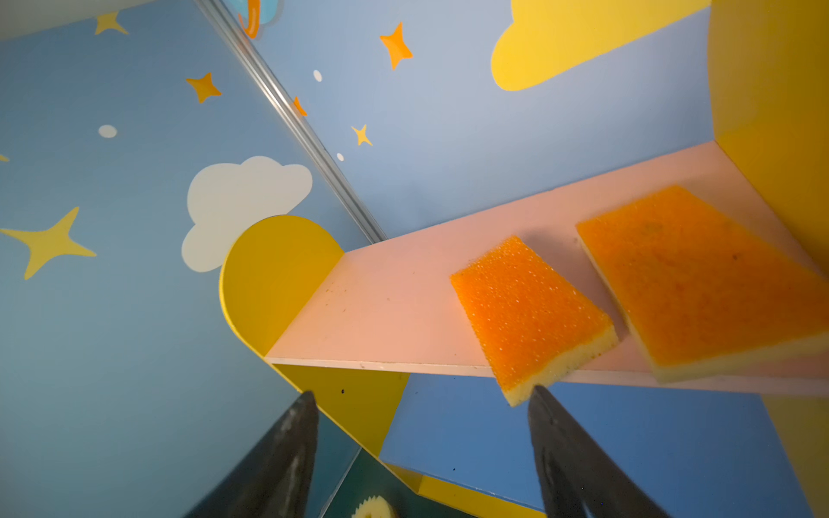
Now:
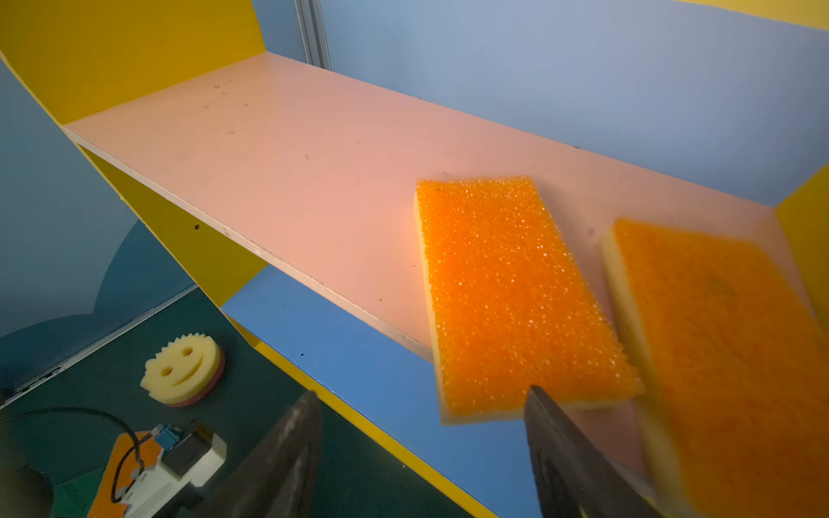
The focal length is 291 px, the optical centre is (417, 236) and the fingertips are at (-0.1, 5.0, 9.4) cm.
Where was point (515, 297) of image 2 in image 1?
[521, 309]
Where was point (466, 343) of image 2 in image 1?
[499, 348]
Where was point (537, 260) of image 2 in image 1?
[529, 281]
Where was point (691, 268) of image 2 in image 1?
[629, 227]
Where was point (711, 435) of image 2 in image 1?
[654, 319]
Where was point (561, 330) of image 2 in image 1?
[552, 312]
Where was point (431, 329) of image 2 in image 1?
[481, 351]
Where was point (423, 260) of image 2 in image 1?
[466, 318]
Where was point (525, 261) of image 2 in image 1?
[522, 286]
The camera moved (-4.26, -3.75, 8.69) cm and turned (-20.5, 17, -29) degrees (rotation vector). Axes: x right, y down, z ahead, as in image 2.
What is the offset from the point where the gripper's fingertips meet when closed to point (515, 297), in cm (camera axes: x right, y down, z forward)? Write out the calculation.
Match in image 1: (521, 309)
Lens distortion: small
Corrected for the turn = (521, 309) rotated by (20.5, -17, 29) degrees = (412, 223)
Parallax in x = 412 - 515 = -103 px
Pixels from centre = 412 - 417 = -5 px
Depth = (focal length * move right - pixels from centre * move ahead) / parallax = (291 * (-4.26) - (-5) * 8.69) / (-103) = (-1239.66 - (-43.45)) / (-103) = -1196.21 / (-103) = 11.6 cm
Right of the camera ~ 3.9 cm
Down from the camera ~ 2.3 cm
From the fingertips = (right, down, depth) - fingertips = (3.9, 2.3, 11.6) - (-0.1, 5.0, 9.4) = (4.0, -2.7, 2.2) cm
Would the fingertips close on that exact spot? no
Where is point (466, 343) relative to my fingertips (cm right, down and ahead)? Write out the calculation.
Match in image 1: (499, 348)
Lens distortion: small
Corrected for the turn = (499, 348) rotated by (20.5, -17, 29) degrees = (377, 244)
Parallax in y = 244 - 343 = -99 px
Pixels from centre = 244 - 236 = 8 px
Depth = (focal length * move down - pixels from centre * move ahead) / parallax = (291 * (-3.75) - 8 * 8.69) / (-99) = (-1091.25 - 69.52) / (-99) = -1160.77 / (-99) = 11.7 cm
Right of the camera ~ 2.0 cm
Down from the camera ~ 4.0 cm
From the fingertips = (right, down, depth) - fingertips = (2.0, 4.0, 11.7) - (-0.1, 5.0, 9.4) = (2.1, -1.0, 2.3) cm
Would the fingertips close on that exact spot? no
